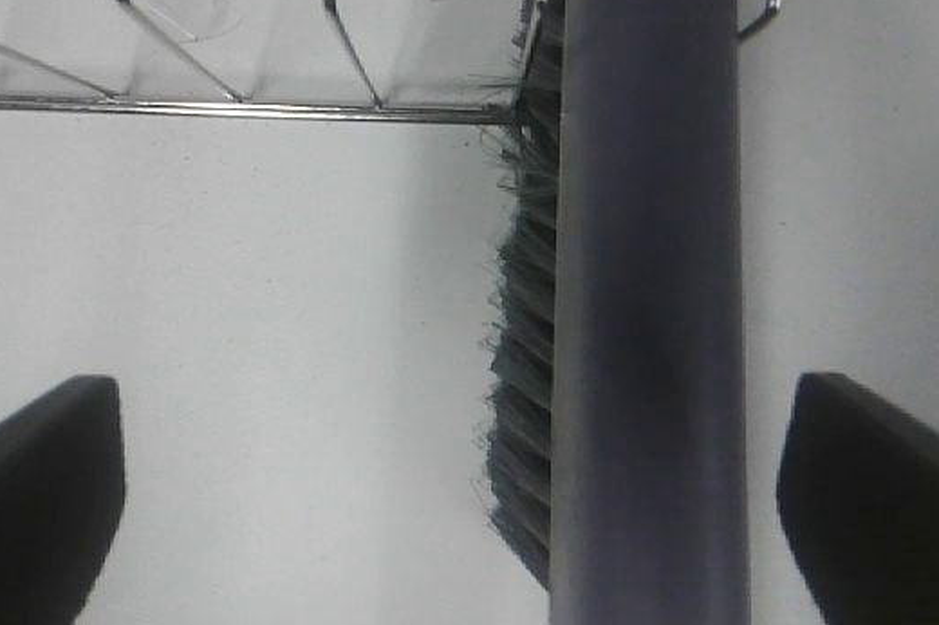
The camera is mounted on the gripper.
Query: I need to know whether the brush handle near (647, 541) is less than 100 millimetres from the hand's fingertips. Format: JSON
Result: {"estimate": true}
